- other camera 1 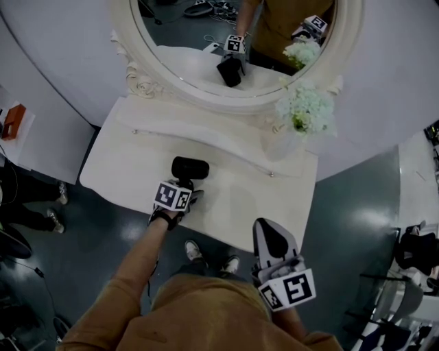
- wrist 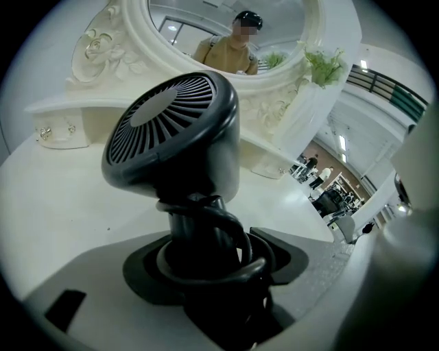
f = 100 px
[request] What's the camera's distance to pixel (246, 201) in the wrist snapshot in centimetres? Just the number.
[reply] 18.6
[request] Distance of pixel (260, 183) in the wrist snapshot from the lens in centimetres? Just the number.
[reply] 25.8
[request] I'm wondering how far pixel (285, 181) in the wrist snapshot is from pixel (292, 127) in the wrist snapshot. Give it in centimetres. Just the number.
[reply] 19.9
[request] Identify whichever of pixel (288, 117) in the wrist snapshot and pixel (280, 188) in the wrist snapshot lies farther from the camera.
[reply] pixel (280, 188) in the wrist snapshot
